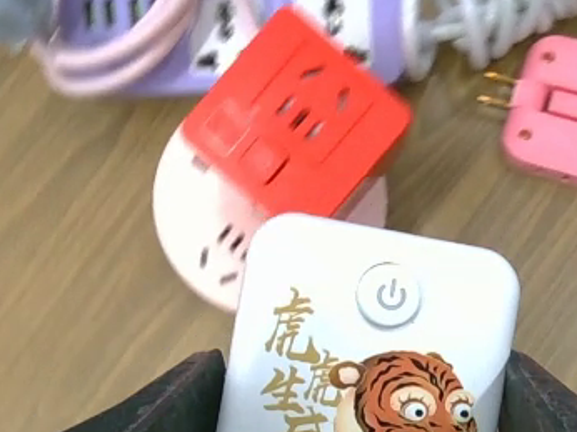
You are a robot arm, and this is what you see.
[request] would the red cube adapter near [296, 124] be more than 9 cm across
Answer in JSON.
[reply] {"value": false}
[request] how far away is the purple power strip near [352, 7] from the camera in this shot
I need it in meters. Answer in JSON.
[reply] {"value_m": 0.29}
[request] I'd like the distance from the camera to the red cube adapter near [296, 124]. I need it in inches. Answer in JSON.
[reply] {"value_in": 9}
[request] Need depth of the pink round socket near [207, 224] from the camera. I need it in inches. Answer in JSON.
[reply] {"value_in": 11}
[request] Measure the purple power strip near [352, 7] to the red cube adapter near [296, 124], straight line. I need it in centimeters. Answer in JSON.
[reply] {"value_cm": 10}
